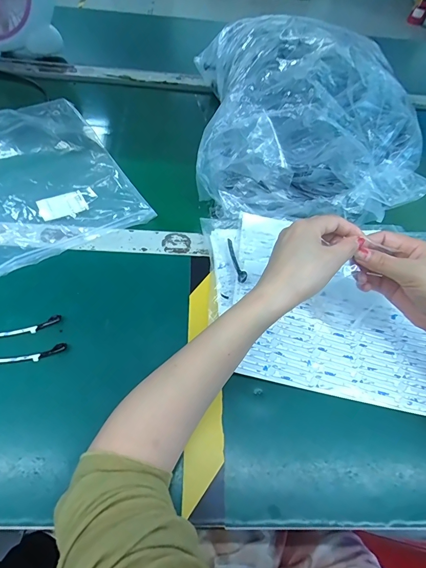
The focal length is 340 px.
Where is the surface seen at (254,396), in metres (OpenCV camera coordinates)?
(0.044, 0.121, 0.373)

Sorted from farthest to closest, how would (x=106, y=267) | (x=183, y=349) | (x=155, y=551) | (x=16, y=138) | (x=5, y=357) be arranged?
(x=16, y=138), (x=106, y=267), (x=5, y=357), (x=183, y=349), (x=155, y=551)

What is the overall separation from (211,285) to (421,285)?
0.227 metres

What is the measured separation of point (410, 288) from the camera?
0.332 metres

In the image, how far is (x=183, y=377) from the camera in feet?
0.922

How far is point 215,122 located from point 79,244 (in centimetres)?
24.4

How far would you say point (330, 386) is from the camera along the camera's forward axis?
0.383 metres

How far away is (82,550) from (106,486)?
4.0 centimetres

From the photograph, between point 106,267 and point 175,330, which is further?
point 106,267

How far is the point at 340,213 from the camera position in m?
0.479

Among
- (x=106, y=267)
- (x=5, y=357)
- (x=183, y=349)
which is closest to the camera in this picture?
(x=183, y=349)

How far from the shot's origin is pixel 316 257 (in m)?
0.306

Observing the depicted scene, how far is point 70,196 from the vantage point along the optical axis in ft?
1.691

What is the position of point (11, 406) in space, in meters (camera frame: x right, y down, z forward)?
(-0.203, 0.123, 0.343)

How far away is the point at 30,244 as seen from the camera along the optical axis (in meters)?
0.452

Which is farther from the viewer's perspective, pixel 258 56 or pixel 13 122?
pixel 13 122

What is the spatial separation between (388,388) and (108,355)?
31.2 cm

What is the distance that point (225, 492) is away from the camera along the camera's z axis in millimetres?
319

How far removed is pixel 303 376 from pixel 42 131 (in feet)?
1.818

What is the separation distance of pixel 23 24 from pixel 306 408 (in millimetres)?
856

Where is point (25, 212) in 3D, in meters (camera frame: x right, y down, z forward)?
(-0.265, -0.101, 0.481)

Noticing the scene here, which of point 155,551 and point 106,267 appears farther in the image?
point 106,267

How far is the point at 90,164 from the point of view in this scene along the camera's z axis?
0.572m
